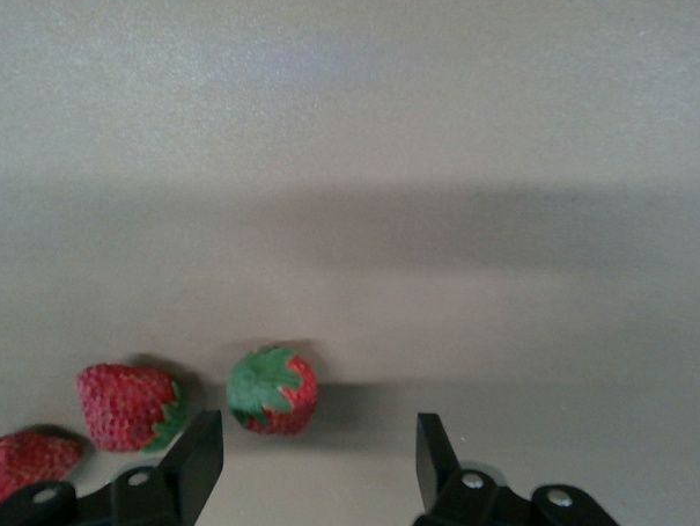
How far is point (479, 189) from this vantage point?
0.521 ft

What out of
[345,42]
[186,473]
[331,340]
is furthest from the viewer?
[331,340]

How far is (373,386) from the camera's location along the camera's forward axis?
0.178m

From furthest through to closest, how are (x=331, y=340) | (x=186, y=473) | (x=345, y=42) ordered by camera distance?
(x=331, y=340) → (x=345, y=42) → (x=186, y=473)

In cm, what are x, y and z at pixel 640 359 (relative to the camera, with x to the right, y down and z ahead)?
(11.4, 3.8, 17.3)

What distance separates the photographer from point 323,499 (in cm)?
19.1

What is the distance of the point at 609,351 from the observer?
173mm

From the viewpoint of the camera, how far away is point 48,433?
0.186 m

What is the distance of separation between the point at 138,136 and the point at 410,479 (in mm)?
171

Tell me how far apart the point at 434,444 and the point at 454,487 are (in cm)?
2.1

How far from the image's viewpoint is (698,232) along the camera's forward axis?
16.1cm

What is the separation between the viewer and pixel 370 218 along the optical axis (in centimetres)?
16.2

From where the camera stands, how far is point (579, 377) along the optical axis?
0.176 metres

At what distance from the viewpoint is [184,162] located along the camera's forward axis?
0.518 feet

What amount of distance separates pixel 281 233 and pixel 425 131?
0.062 metres

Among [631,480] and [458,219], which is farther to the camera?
[631,480]

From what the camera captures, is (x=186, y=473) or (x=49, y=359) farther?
(x=49, y=359)

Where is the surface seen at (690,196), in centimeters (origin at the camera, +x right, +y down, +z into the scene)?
(12.1, -2.4, 15.8)

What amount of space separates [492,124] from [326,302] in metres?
0.087

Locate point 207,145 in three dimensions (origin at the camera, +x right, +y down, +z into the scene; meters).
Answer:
(-0.050, -0.041, 0.156)

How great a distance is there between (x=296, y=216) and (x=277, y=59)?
53mm

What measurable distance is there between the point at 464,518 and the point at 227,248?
0.116 meters

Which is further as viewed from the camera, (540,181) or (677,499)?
(677,499)
